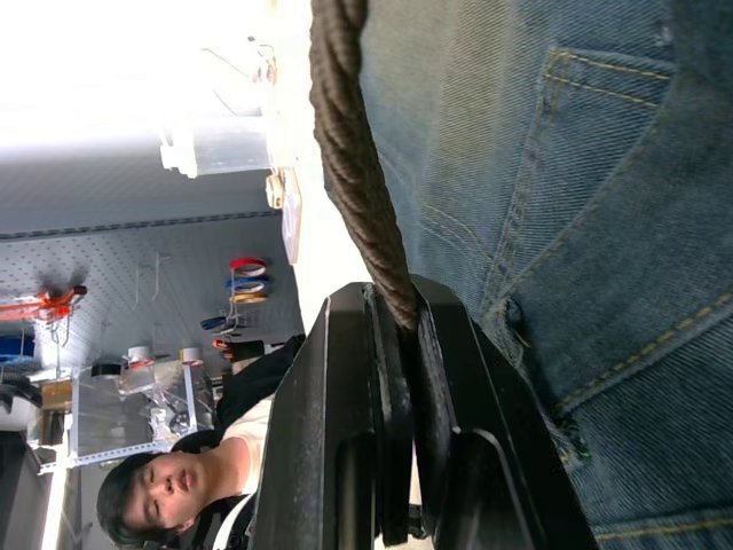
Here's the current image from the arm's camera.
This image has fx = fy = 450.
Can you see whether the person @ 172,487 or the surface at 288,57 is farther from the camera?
The person @ 172,487, it's more distant.
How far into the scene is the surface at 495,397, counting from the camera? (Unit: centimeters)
Roughly 6.0 cm from the viewpoint.
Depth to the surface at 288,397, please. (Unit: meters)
0.063 m, roughly.
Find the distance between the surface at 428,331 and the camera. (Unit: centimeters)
Looks like 6.9 cm.
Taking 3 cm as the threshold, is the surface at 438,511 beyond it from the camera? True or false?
true
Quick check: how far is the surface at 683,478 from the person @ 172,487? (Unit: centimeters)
About 102.6 cm.
